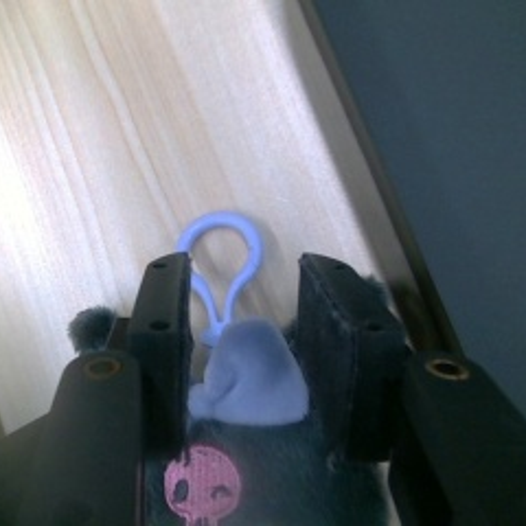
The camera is 14.9 centimetres above the table.
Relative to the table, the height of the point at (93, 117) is 0.0 centimetres.
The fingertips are 3.8 centimetres off the table.
